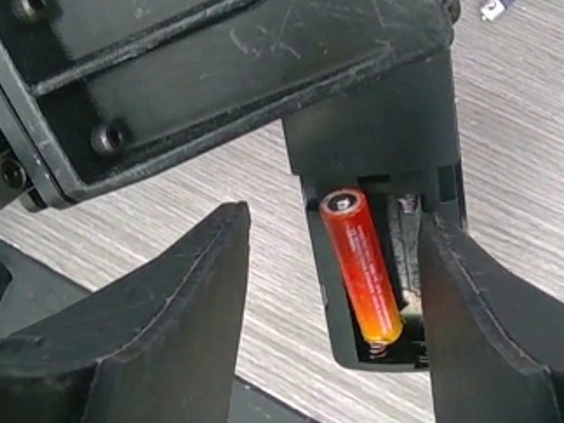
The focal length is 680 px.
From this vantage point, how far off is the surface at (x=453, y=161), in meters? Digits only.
0.147
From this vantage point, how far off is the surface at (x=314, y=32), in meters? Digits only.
0.129
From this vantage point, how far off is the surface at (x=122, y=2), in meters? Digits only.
0.134
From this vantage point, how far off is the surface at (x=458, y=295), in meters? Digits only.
0.100
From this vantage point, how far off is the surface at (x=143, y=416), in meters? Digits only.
0.079
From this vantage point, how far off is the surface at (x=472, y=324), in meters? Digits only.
0.090
